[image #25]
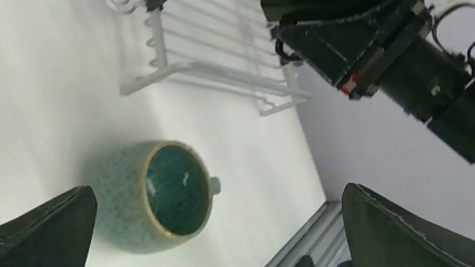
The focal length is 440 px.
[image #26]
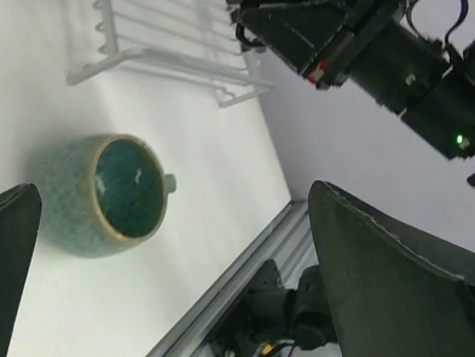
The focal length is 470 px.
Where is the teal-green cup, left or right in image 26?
left
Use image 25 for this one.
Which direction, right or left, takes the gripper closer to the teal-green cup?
left
